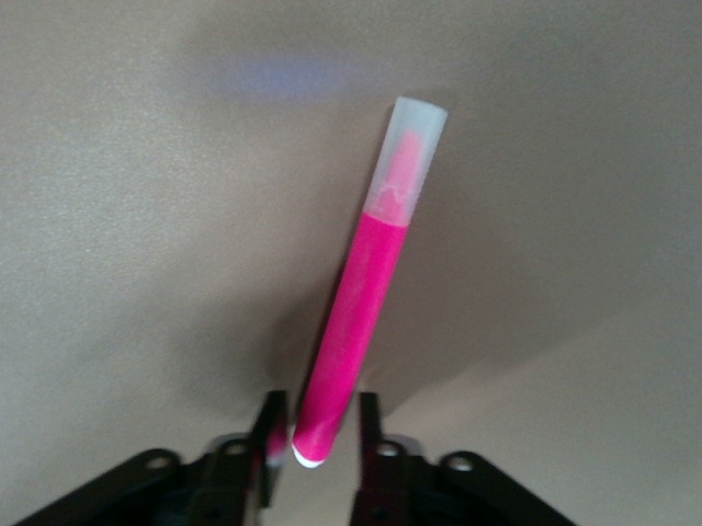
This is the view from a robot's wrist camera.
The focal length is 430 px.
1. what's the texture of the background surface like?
it looks finely grained, with a slight speckle where the light catches it.
2. How far would I have to move to get from the surface at (348, 103) to the magenta pen at pixel (361, 292) in a straight line?
57 mm.
3. Tell me the distance from the camera to the surface at (464, 207).
138 mm.
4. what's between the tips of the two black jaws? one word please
marker
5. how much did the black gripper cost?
can't tell from the photo
6. How far away from the viewer does the surface at (108, 123) sit?
119 mm.
7. Can you see whether the magenta pen at pixel (361, 292) or the surface at (87, 498) is farther from the camera?
The magenta pen at pixel (361, 292).
